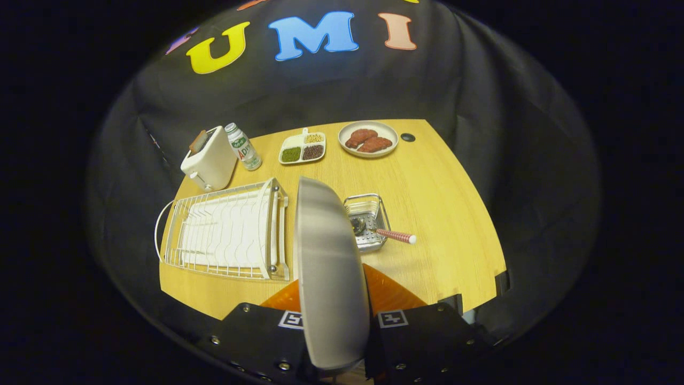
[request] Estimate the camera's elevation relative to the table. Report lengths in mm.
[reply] 371
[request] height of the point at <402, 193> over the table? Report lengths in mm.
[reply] 0
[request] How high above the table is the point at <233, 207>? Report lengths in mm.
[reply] 18
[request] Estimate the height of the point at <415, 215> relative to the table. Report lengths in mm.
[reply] 0
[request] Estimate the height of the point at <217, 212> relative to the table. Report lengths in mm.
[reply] 19
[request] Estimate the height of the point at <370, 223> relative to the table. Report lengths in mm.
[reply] 21
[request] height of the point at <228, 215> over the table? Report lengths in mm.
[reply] 16
